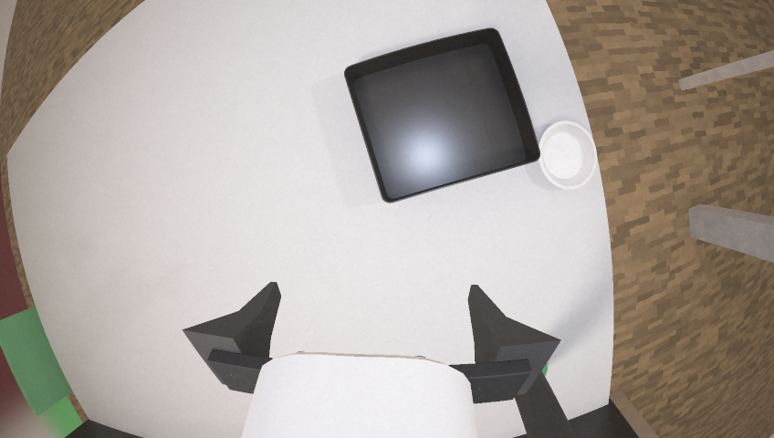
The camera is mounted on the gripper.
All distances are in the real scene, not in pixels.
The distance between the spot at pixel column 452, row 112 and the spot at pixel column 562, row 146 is 0.172 m.
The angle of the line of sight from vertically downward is 10°.
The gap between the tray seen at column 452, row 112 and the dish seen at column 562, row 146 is 0.011 m.
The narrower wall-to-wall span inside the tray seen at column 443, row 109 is 0.183 m.
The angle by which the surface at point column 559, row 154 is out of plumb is 90°.
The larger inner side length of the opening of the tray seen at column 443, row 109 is 0.208 m.
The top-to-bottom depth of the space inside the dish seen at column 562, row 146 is 0.017 m.
